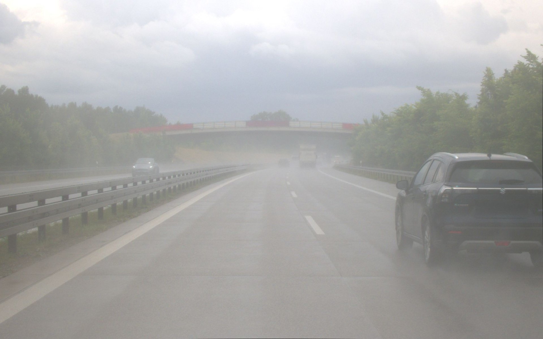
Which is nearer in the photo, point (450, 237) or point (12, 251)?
point (450, 237)

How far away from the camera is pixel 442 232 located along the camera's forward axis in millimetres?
11073

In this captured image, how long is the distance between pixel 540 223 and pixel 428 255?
134 cm

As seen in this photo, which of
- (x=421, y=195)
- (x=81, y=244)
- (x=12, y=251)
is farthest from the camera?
(x=81, y=244)

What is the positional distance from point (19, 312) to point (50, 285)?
190cm

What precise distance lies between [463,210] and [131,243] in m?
7.32

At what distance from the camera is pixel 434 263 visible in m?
11.2

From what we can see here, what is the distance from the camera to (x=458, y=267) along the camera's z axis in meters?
11.0

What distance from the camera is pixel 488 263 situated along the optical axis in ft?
35.9

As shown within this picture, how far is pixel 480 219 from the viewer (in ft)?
36.3

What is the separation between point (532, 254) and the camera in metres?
11.0

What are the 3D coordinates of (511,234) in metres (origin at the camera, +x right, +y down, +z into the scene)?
(2.76, 0.78, 11.07)

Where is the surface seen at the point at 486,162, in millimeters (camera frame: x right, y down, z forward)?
(2522, -42, 11257)

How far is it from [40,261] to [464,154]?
6.38m

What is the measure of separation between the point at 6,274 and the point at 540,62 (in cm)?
3094

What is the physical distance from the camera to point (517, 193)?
36.5 feet

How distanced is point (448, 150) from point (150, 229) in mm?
10187

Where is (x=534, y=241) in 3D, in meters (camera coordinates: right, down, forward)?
(3.01, 0.85, 11.03)

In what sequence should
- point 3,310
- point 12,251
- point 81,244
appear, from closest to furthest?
1. point 3,310
2. point 12,251
3. point 81,244

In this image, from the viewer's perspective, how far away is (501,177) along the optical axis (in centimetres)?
1104

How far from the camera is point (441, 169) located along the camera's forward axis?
11266 mm

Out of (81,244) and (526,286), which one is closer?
(526,286)

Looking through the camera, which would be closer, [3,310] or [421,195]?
[3,310]
